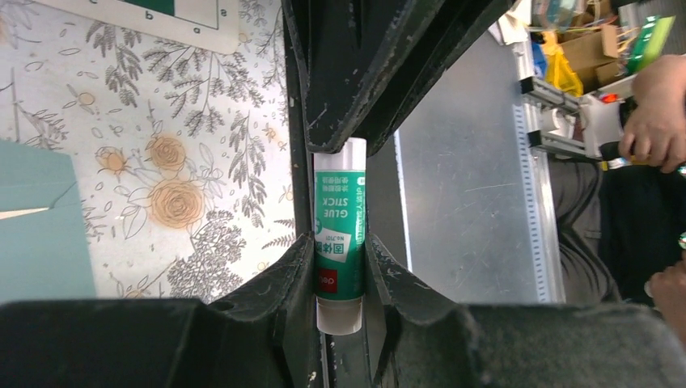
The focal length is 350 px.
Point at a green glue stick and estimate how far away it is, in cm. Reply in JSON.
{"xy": [339, 167], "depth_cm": 12.4}
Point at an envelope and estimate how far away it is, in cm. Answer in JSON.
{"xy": [46, 272], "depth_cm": 22.6}
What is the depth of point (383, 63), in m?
0.10
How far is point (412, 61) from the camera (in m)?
0.12
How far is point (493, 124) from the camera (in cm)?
61.0
